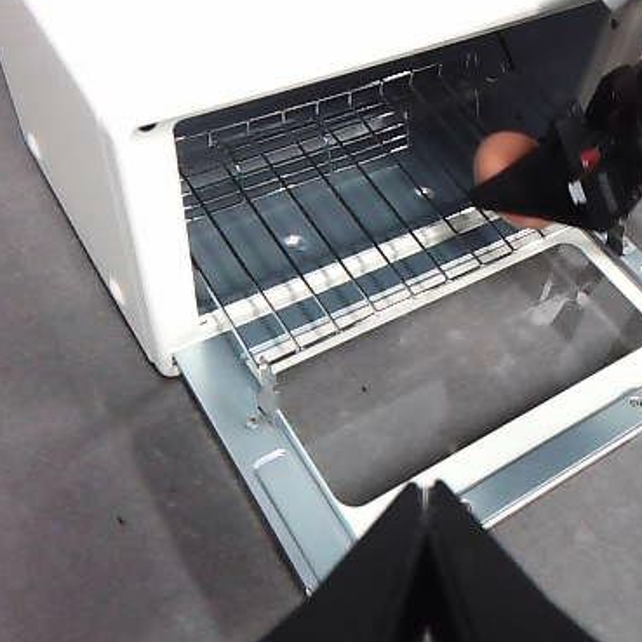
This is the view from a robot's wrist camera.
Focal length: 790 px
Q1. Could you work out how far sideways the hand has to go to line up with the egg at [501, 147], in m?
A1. right: 0.04

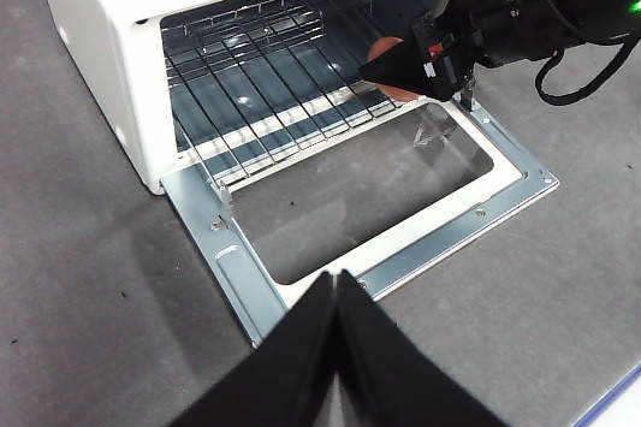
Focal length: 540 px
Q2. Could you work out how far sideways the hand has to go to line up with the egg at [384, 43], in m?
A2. right: 0.04

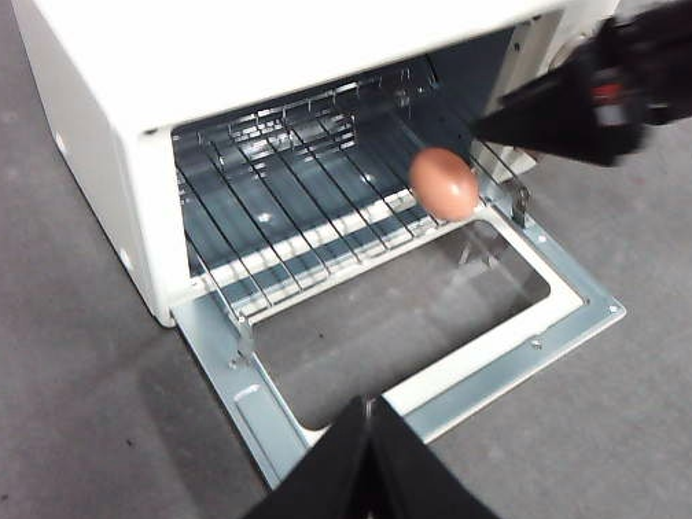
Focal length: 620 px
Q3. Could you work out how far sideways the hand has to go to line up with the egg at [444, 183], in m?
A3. right: 0.05

